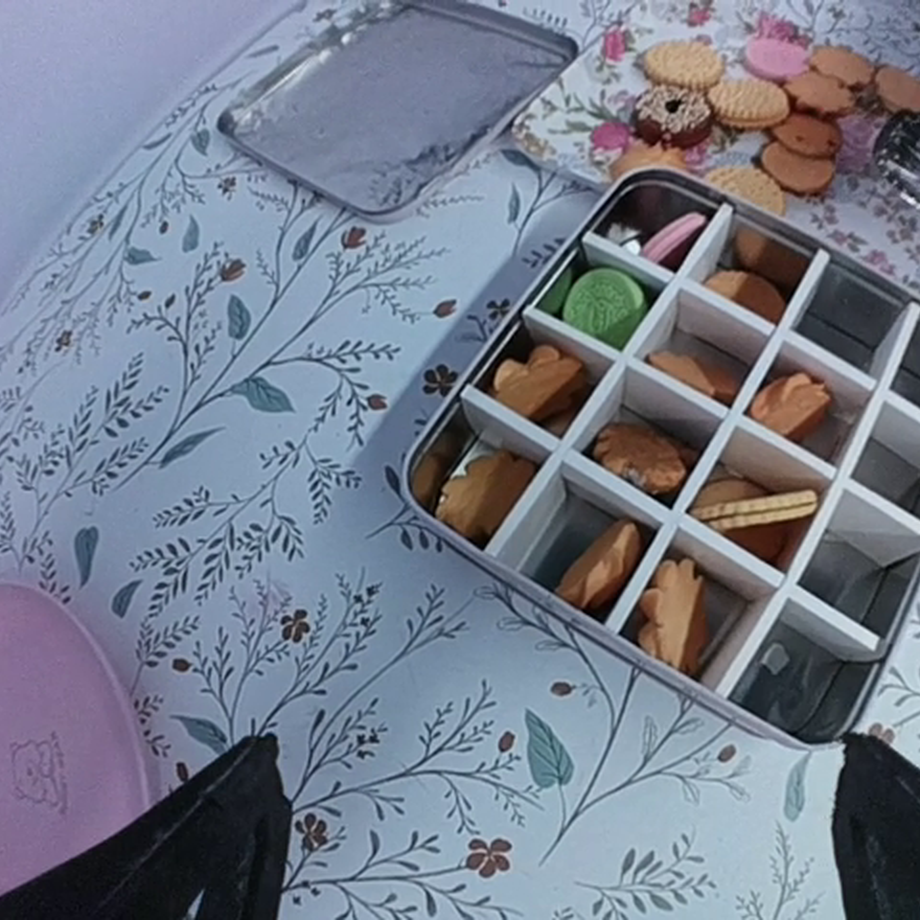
(1) In this photo, which way must the metal tray at 880,516 travel vertically to reach the pink plate at 46,752: up or down? Return JSON.
Solution: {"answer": "down"}
(2) The pink plate at 46,752 stays put; if you carried the metal tray at 880,516 there, would you move it right or left across the image? Return JSON.
Solution: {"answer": "left"}
(3) Moving forward 300 mm, would the gripper's fingertips go farther than the metal tray at 880,516? Return JSON.
Solution: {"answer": true}
